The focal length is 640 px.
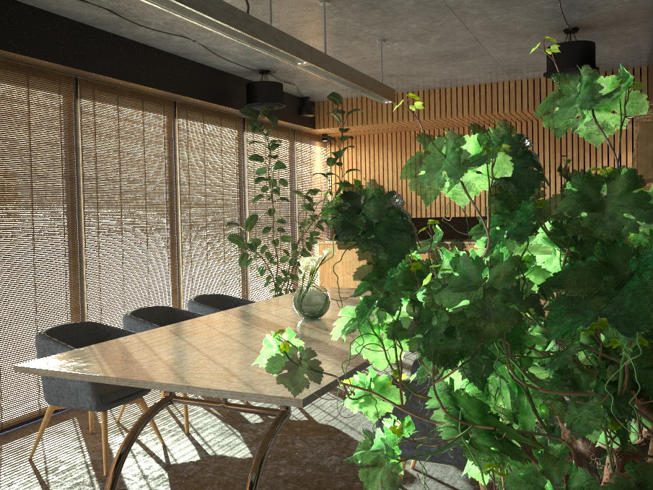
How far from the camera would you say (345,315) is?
1.03 meters

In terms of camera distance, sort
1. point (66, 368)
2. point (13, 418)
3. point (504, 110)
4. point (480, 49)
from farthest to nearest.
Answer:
point (504, 110) → point (480, 49) → point (13, 418) → point (66, 368)

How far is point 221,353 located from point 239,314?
1.50 meters

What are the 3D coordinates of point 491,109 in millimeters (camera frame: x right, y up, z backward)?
(2296, 1887, -8908)

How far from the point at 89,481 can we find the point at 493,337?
4.23m

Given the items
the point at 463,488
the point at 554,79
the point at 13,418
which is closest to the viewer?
the point at 554,79

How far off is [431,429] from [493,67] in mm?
5717

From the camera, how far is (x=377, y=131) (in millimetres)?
10460

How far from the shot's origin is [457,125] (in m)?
9.91

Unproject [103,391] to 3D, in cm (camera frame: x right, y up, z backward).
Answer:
(-158, -104, -453)

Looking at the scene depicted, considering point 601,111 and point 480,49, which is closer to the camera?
point 601,111

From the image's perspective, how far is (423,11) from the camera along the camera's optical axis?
18.3 ft

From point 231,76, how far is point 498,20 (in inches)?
133

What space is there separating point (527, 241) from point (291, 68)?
6964mm

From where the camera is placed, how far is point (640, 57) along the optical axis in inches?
298

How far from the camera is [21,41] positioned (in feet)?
16.6

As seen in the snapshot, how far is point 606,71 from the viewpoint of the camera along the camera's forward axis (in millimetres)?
8278

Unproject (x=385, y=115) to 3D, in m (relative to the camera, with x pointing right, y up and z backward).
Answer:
(0.88, 1.92, -9.51)

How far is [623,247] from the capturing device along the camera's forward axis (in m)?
0.68

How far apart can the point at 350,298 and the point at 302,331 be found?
172cm

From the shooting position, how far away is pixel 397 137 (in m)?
10.6

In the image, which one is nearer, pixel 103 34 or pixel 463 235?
pixel 103 34

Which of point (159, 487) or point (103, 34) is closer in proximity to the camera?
point (159, 487)
